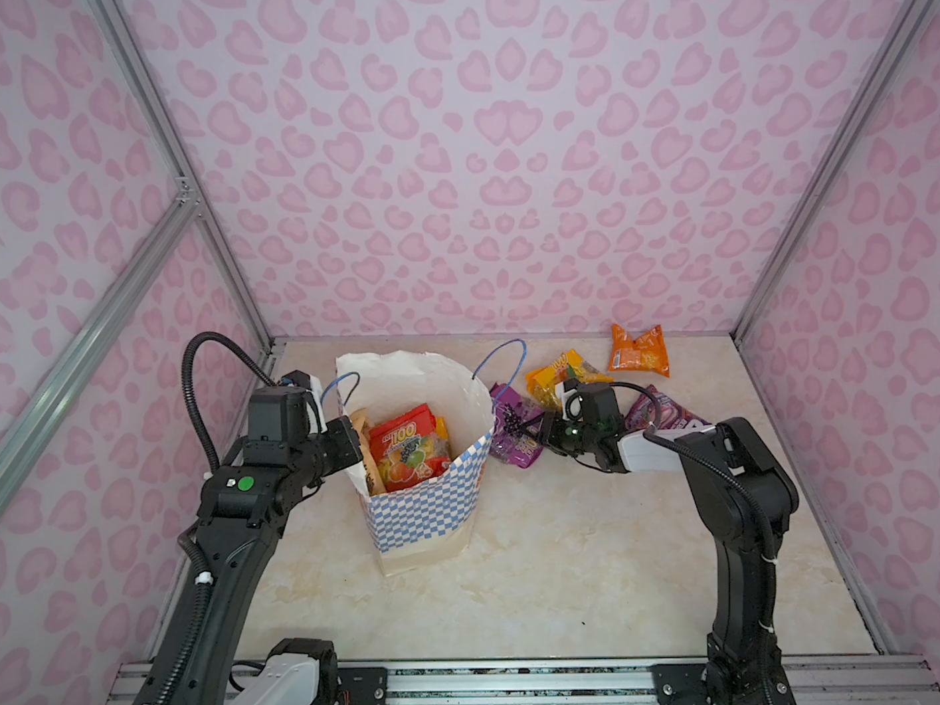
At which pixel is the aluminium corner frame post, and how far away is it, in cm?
(132, 52), 75.7 cm
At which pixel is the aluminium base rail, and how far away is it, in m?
(436, 698), 0.756 m
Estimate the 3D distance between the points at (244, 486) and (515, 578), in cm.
53.1
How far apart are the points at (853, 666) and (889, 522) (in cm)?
24.3
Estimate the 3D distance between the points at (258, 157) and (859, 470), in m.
1.24
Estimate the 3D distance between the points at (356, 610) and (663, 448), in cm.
57.4
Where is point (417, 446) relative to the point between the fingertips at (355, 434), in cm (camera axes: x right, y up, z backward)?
8.5, -3.0, -9.3
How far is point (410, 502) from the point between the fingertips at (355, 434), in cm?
13.6
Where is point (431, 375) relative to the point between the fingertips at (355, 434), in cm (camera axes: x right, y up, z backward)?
10.7, 9.2, -11.5
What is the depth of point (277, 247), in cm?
105.6
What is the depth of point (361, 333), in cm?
125.0
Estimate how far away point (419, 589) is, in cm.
84.7
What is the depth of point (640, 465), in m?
0.75
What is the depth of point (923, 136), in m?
0.76
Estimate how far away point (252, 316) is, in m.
1.17
